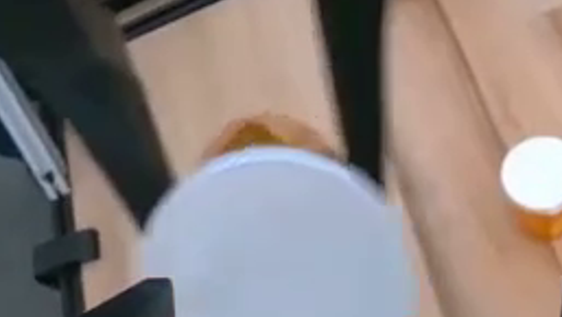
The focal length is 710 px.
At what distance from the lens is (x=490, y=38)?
518 mm

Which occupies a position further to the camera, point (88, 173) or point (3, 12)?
point (88, 173)

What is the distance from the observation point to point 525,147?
405 millimetres

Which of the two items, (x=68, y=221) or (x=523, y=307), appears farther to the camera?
(x=68, y=221)

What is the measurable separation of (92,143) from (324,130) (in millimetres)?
345

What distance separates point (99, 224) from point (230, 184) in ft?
1.59

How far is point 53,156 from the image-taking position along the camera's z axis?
0.61m

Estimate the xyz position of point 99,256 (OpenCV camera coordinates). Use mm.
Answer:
(-142, 78, 562)

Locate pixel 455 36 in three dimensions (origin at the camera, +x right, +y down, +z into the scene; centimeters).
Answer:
(13.2, -9.1, 53.0)

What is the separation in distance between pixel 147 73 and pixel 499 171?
0.951 feet

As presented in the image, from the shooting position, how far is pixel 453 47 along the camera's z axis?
527 mm

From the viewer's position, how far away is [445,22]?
0.54m

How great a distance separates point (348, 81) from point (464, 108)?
37.1cm

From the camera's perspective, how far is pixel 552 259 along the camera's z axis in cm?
43.7

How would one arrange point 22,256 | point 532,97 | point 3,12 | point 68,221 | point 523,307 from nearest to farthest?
point 3,12, point 523,307, point 532,97, point 68,221, point 22,256

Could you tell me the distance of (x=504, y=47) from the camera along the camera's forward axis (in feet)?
1.68

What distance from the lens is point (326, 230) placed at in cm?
11.6

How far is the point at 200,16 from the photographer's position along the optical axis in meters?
0.58

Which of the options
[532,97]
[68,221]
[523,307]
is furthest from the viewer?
[68,221]

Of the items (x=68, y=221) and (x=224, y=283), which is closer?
(x=224, y=283)

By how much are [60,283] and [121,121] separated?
0.45 meters

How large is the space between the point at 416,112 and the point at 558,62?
104mm

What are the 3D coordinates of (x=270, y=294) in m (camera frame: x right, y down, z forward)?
(-0.002, 0.023, 0.118)
